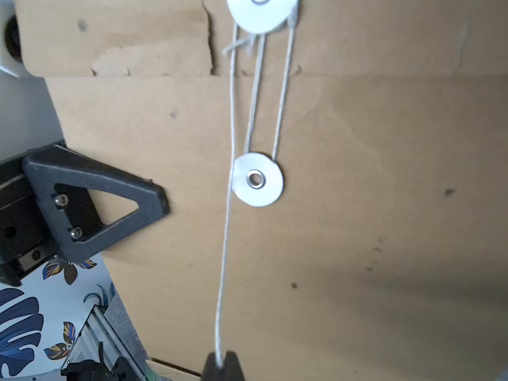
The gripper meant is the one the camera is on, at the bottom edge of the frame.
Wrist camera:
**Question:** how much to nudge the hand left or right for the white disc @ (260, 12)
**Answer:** Right: 1.0 centimetres.

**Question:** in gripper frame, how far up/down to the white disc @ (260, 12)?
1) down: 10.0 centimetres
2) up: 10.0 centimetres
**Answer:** 2

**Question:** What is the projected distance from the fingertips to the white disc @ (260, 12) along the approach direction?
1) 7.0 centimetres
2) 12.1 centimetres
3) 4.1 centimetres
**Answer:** 3

